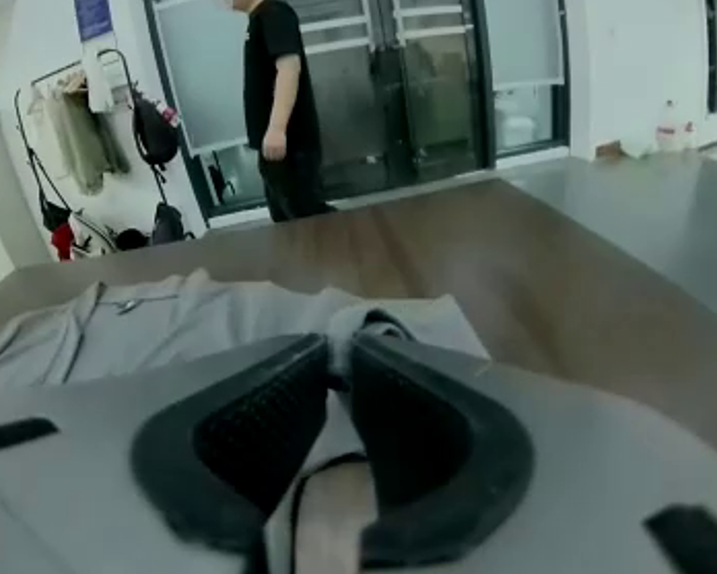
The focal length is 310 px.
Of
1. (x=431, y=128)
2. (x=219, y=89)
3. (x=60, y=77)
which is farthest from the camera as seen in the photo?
(x=431, y=128)

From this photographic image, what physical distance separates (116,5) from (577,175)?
3.74m

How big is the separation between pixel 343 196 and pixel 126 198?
1758mm

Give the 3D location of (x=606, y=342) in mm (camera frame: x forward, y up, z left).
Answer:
(243, -61, -212)

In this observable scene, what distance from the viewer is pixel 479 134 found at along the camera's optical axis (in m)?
2.36

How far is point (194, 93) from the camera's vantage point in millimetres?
1862

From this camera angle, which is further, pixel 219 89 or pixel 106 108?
pixel 219 89

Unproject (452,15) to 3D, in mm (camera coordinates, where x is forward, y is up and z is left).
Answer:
(1728, 2008, -780)

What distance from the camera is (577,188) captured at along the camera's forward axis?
6.706 feet

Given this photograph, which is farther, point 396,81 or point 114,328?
point 396,81

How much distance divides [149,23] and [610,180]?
3822mm

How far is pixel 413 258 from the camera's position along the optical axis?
0.41m

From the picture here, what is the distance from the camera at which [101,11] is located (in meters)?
1.12

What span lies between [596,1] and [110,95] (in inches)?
149.42

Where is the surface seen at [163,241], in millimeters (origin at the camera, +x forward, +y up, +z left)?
(1869, 239, 1303)

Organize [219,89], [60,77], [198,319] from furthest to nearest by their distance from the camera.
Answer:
[219,89] > [60,77] > [198,319]

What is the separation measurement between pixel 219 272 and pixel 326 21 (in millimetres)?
2213

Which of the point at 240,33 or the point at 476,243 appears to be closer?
the point at 476,243

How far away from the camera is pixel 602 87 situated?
6.345ft

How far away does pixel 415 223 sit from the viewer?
1.563 ft

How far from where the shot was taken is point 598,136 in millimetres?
2206

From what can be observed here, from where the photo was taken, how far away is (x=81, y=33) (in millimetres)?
1168

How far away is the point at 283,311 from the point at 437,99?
8.036ft
